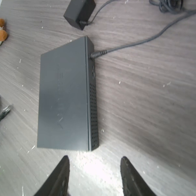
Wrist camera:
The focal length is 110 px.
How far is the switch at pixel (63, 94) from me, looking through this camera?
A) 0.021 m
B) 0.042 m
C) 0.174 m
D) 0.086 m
C
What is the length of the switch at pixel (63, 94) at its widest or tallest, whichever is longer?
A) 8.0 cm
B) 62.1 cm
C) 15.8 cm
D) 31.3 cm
C
